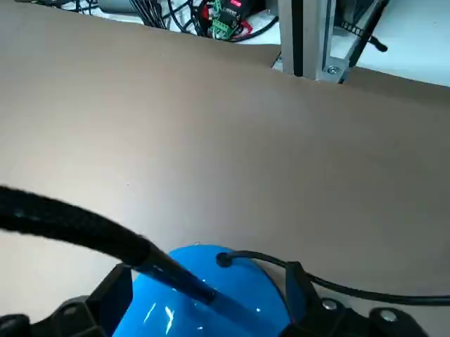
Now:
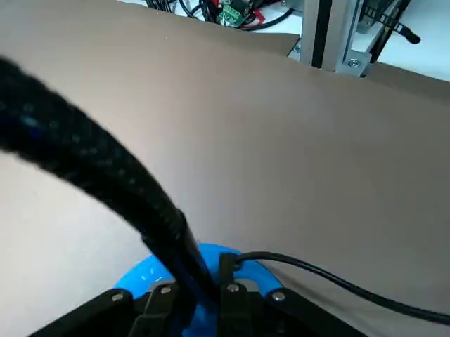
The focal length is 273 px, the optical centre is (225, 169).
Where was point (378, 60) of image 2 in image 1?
[357, 65]
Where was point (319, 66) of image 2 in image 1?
[301, 75]
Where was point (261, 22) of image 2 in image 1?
[249, 32]
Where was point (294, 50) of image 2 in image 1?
[278, 60]
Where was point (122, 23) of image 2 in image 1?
[122, 43]
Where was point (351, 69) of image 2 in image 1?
[330, 76]
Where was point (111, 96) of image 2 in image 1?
[116, 115]
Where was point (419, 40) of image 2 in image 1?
[386, 48]
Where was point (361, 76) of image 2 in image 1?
[339, 82]
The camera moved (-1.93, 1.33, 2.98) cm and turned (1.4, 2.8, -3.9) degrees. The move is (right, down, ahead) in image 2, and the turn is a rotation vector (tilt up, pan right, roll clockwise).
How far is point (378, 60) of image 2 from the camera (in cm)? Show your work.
Match in image 1: (357, 65)
Lens distortion: small
Corrected for the turn = (357, 65) rotated by (-1.4, -2.8, 3.9) degrees = (346, 83)
Parallax in x = 346 − 378 = -32 px
Pixels from centre = 346 − 225 = 121 px
Depth = (focal length × move right − pixels from centre × move ahead) ÷ parallax = (273 × (-1.93) − 121 × 2.98) ÷ (-32) = (-526.89 − 360.58) ÷ (-32) = -887.47 ÷ (-32) = 27.7 cm
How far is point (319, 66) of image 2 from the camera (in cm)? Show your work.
Match in image 1: (301, 75)
Lens distortion: small
Corrected for the turn = (301, 75) rotated by (-1.4, -2.8, 3.9) degrees = (292, 88)
Parallax in x = 292 − 319 = -27 px
Pixels from centre = 292 − 225 = 67 px
Depth = (focal length × move right − pixels from centre × move ahead) ÷ parallax = (273 × (-1.93) − 67 × 2.98) ÷ (-27) = (-526.89 − 199.66) ÷ (-27) = -726.55 ÷ (-27) = 26.9 cm
